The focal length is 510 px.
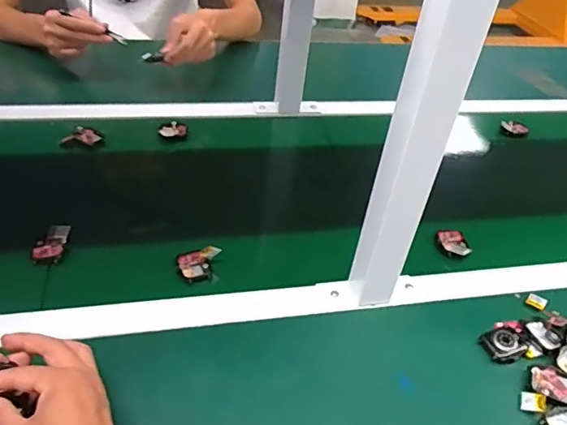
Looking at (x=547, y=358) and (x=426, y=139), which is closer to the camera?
(x=426, y=139)

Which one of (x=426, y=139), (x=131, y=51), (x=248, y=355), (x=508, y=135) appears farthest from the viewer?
(x=131, y=51)

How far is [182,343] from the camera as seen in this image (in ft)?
1.658

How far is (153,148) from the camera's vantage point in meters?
0.815

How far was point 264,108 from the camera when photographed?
34.97 inches

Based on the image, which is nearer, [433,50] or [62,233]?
[433,50]

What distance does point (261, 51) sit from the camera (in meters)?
1.116

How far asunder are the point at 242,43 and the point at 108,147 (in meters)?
0.455

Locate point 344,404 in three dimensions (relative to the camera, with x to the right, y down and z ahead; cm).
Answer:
(5.7, 17.9, 47.8)

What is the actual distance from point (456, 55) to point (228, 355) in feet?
1.096

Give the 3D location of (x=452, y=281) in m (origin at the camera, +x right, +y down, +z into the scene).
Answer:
(0.206, 0.084, 0.626)

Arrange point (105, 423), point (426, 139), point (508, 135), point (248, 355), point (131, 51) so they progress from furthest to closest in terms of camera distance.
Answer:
point (131, 51), point (508, 135), point (248, 355), point (426, 139), point (105, 423)

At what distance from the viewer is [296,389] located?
0.473 metres

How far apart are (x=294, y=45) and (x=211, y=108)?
174 millimetres

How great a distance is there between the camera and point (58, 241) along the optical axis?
0.597 metres

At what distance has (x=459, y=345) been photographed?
21.42 inches

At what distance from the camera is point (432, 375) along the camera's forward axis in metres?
0.514

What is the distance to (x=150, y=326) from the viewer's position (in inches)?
20.92

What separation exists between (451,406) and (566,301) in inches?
8.85

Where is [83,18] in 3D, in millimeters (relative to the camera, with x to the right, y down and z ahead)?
(-333, -323, 850)

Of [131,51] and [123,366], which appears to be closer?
[123,366]

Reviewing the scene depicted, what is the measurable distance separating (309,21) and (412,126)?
0.429 m

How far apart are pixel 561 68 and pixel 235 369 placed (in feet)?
3.405
